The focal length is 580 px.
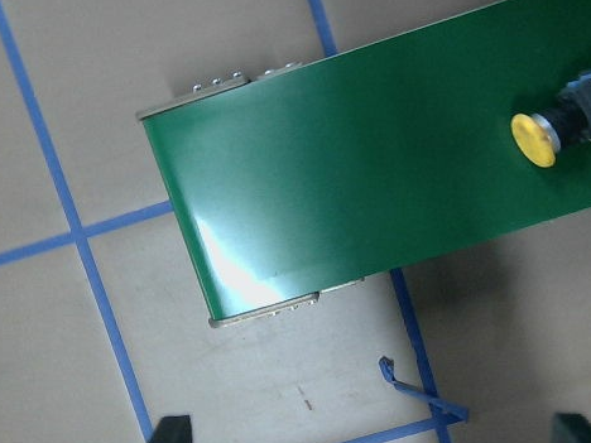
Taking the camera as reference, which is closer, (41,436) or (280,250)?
(280,250)

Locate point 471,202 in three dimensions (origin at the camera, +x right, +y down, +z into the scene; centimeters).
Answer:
(12.0, -1.3, 39.0)

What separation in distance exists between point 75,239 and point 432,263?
29.4 cm

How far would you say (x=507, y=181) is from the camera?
0.386 metres

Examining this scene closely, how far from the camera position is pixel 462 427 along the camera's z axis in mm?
489

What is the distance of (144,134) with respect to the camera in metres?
0.477

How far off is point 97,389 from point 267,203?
0.785ft

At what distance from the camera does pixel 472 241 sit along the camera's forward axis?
39.4cm

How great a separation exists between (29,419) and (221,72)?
1.110 feet

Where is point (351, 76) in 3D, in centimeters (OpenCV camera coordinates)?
(3.7, -9.7, 38.5)

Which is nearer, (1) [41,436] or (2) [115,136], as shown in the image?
(2) [115,136]

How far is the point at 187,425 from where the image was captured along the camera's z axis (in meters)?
0.141

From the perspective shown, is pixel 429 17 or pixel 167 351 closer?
pixel 429 17

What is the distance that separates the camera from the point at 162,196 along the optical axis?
48.3cm

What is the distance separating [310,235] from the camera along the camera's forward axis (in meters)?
0.403

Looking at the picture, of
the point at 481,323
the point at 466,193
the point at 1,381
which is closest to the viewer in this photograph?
the point at 466,193

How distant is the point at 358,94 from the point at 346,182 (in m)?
0.060

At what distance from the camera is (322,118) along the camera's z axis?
39.1 centimetres

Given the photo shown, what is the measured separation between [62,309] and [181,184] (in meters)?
0.180

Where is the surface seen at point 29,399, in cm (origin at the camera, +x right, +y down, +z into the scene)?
(-22.6, 15.2, 51.6)

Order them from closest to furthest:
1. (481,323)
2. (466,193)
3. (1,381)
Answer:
1. (466,193)
2. (481,323)
3. (1,381)

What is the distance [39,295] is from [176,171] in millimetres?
190

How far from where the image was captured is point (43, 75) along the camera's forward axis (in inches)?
18.78
